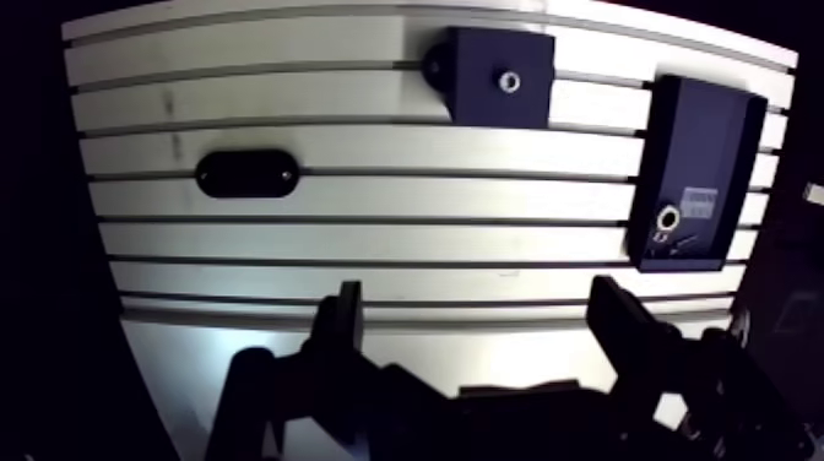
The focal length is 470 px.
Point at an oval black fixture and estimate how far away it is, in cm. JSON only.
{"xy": [245, 173], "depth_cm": 42.0}
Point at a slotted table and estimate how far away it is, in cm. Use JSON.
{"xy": [368, 242], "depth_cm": 47.2}
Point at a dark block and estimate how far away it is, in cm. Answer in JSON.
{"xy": [472, 77], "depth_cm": 32.8}
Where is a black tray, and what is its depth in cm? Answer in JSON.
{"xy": [709, 123], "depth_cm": 40.1}
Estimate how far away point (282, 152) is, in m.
0.425
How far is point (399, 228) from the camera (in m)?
0.465
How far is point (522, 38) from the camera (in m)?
0.314
